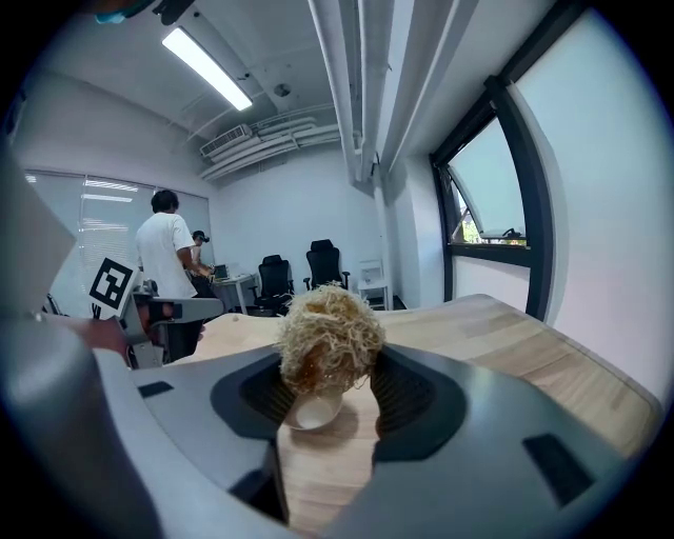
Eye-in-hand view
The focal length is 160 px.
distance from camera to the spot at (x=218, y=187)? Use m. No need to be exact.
2.7
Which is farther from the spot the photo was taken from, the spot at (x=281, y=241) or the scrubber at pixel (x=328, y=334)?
spot at (x=281, y=241)
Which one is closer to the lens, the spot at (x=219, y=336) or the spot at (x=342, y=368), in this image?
spot at (x=342, y=368)
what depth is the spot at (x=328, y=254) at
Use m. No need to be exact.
2.5
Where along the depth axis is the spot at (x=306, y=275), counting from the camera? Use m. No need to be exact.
2.6
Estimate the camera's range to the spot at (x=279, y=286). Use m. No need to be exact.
2.5
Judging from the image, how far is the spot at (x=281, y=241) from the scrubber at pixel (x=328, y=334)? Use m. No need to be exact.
2.8
